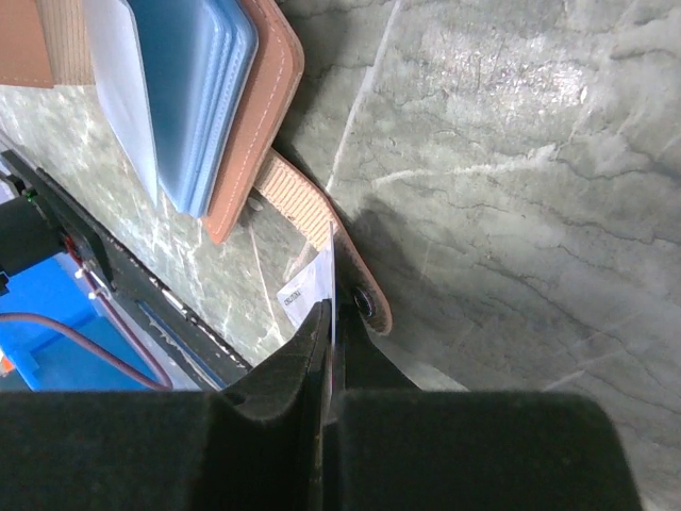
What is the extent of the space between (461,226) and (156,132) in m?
0.095

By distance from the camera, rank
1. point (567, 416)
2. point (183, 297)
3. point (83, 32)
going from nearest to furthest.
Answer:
point (567, 416), point (83, 32), point (183, 297)

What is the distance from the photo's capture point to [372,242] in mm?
127

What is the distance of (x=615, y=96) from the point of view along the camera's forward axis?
2.61 inches

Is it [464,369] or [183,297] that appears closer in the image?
[464,369]

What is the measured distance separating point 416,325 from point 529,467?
0.104 meters

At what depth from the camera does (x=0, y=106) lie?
414 millimetres

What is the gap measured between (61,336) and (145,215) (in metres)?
0.441

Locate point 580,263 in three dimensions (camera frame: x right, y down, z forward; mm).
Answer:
(45, 2, 85)

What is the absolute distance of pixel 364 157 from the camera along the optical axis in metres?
0.112

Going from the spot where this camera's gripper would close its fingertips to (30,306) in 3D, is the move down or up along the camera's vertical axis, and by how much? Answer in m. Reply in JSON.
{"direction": "down", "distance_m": 0.048}

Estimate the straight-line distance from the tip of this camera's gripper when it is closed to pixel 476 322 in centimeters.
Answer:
5.0

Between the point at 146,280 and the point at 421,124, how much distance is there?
1.009 ft

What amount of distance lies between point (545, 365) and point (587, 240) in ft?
0.121

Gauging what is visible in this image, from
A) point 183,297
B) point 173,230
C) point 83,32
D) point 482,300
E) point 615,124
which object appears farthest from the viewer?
point 183,297

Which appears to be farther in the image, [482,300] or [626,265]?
[482,300]

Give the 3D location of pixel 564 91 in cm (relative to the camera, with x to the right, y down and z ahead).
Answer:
(3.5, -2.6, 7.1)

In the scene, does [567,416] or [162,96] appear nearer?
[567,416]

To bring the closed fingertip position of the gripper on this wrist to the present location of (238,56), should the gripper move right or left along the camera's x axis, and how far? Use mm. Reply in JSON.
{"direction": "left", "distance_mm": 22}

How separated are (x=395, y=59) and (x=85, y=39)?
0.118 m

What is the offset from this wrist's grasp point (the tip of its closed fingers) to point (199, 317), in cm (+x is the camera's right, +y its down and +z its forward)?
(-9.0, 2.2, 15.1)

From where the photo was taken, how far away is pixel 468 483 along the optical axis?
2.9 centimetres

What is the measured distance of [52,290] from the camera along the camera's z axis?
62.6cm

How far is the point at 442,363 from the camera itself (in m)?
0.134

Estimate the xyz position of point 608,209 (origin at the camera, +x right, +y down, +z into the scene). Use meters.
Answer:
(0.045, -0.008, 0.076)

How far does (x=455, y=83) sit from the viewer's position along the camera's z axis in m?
0.084

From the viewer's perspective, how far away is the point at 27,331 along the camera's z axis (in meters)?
0.600
